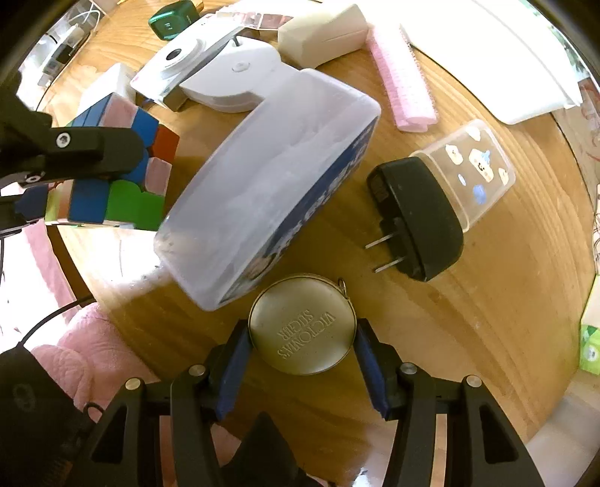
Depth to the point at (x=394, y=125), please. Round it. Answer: 12 centimeters
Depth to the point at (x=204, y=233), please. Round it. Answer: 7 centimeters
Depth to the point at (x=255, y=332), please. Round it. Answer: 11 centimeters
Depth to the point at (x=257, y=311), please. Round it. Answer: 11 centimeters
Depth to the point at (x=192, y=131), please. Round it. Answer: 12 centimeters
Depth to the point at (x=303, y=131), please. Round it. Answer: 6 centimeters
